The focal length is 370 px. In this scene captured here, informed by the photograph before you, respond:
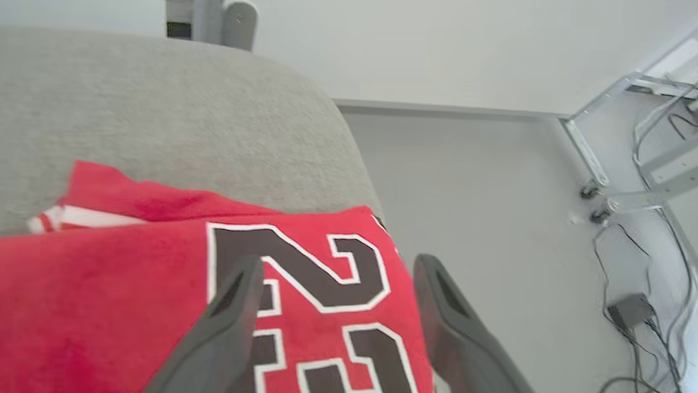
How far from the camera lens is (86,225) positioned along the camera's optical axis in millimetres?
177

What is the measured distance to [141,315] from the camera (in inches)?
6.16

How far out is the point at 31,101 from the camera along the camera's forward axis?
9.05 inches

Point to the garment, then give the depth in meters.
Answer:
(36,307), 0.138 meters

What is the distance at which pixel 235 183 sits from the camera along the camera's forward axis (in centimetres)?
26.1

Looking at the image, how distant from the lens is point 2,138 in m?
0.21

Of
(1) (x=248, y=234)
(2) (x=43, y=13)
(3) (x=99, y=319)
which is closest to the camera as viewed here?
(3) (x=99, y=319)

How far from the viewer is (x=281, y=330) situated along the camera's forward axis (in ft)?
0.57

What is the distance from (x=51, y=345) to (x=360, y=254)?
15.0cm

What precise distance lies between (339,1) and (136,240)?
0.50m

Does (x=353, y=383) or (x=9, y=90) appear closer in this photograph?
(x=353, y=383)

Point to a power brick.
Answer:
[630,310]

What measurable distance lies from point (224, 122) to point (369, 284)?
0.18 metres

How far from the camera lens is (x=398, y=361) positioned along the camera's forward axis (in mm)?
178

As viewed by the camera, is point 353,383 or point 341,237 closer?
point 353,383

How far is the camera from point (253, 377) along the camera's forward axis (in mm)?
156

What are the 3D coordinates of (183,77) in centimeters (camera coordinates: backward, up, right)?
(-29.7, 9.9, -13.7)

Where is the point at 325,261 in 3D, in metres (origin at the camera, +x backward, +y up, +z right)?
(-0.205, -0.036, -0.013)

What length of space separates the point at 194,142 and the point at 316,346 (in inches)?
6.89
